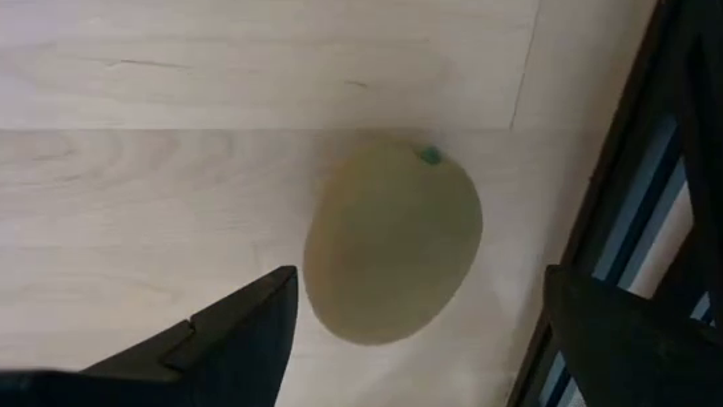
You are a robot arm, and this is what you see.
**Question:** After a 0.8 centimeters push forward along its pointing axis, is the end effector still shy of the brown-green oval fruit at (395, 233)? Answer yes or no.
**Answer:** Yes

